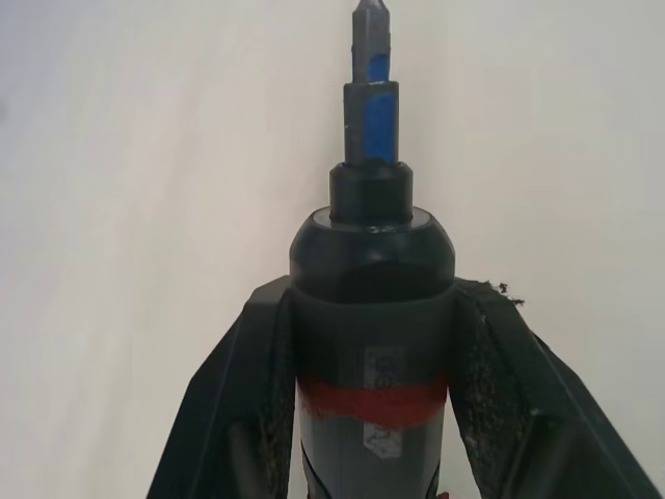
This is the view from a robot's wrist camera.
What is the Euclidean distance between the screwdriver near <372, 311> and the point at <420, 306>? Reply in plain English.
0.9 cm
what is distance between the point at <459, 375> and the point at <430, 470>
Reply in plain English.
Close to 2.6 cm.
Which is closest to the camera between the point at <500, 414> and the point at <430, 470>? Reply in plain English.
The point at <500, 414>, it seems.
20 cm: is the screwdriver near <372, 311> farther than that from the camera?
no
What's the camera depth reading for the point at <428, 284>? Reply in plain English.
About 7.5 cm.
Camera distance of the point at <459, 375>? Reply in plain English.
It's 8.1 cm away.
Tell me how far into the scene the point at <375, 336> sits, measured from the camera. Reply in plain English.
Roughly 7.5 cm.
